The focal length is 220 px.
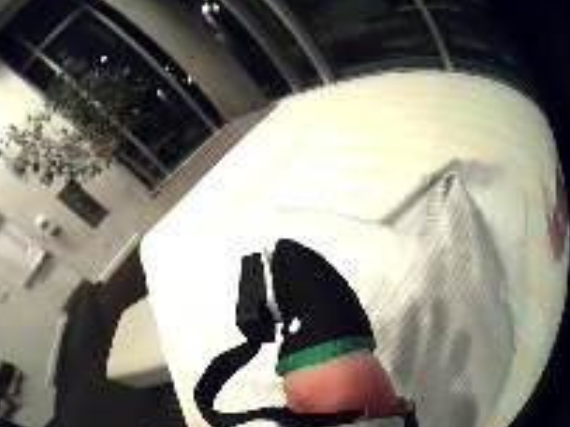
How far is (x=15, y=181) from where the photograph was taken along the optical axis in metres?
1.180

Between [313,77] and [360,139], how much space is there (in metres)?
2.302

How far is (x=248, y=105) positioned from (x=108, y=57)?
2.099m

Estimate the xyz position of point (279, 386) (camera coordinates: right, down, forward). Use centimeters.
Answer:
(0.9, 18.2, 19.6)

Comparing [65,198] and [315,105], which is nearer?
[315,105]

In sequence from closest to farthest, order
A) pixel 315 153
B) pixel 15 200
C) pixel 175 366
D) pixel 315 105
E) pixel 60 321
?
pixel 175 366 → pixel 315 153 → pixel 315 105 → pixel 15 200 → pixel 60 321

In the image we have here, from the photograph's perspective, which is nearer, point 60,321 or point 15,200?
point 15,200

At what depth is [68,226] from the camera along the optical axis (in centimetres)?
173.8

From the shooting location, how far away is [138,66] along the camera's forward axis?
227.6cm

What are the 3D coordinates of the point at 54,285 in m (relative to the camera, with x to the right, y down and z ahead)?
(-2.933, 0.906, 1.640)

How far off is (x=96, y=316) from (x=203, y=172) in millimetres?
2044

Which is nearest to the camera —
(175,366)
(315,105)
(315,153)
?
(175,366)

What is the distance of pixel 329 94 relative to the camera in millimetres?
795

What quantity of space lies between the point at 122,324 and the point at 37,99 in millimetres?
2894

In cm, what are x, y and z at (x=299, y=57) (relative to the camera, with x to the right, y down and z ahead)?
(28.0, -165.8, 216.9)

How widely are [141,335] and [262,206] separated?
2.883 ft

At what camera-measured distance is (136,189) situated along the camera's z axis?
7.600 feet

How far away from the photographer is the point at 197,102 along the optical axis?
2905mm

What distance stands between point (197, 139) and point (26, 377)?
388.1 centimetres

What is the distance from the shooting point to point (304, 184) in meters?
0.464

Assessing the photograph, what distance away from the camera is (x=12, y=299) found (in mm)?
1122

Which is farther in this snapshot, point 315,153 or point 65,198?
point 65,198

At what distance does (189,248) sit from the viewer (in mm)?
505
